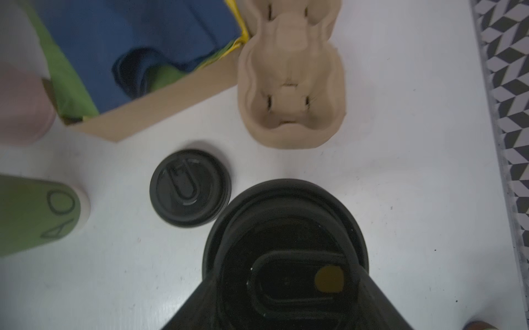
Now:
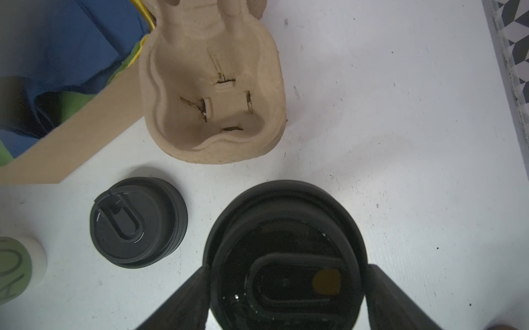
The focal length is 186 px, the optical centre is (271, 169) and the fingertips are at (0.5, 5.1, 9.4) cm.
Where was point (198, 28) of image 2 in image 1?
[288, 42]
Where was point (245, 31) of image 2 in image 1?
[321, 52]
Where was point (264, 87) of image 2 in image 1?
[331, 95]
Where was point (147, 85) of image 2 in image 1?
[244, 75]
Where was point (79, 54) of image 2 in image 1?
[185, 40]
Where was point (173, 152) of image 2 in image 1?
[256, 130]
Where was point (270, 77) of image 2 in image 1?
[336, 88]
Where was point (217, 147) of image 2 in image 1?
[292, 132]
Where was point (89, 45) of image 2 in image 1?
[192, 34]
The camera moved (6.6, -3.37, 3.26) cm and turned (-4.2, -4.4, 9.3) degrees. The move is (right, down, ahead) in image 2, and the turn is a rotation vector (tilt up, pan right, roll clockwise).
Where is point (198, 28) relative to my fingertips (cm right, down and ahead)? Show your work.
Same point in image 1: (288, 42)
Lens distortion: small
Corrected for the turn = (288, 42) rotated by (4.2, 4.4, -9.3) degrees = (281, 18)
Shift in x = 281 - 198 = 83 px
Pixels from centre = 281 - 271 = 10 px
Depth = (focal length × move right - pixels from centre × move ahead) / shift = (186 × 6.6 - 10 × 3.26) / 83 = (1227.6 - 32.6) / 83 = 1195 / 83 = 14.4 cm
Right of the camera ≈ -5.7 cm
Down from the camera ≈ -10.3 cm
From the fingertips = (right, down, depth) - fingertips = (-5.7, -10.3, 14.4) - (0.5, 5.1, 9.4) = (-6.2, -15.4, 5.0) cm
Is that point where the fingertips would close? no
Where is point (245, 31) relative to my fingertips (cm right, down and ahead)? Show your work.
Same point in image 1: (321, 52)
Lens distortion: small
Corrected for the turn = (321, 52) rotated by (4.2, 4.4, -9.3) degrees = (317, 21)
Shift in x = 317 - 245 = 72 px
Pixels from centre = 317 - 271 = 46 px
Depth = (focal length × move right - pixels from centre × move ahead) / shift = (186 × 6.6 - 46 × 3.26) / 72 = (1227.6 - 149.96) / 72 = 1077.64 / 72 = 15.0 cm
Right of the camera ≈ -2.1 cm
Down from the camera ≈ -10.5 cm
From the fingertips = (right, down, depth) - fingertips = (-2.1, -10.5, 15.0) - (0.5, 5.1, 9.4) = (-2.6, -15.6, 5.6) cm
Is that point where the fingertips would close? no
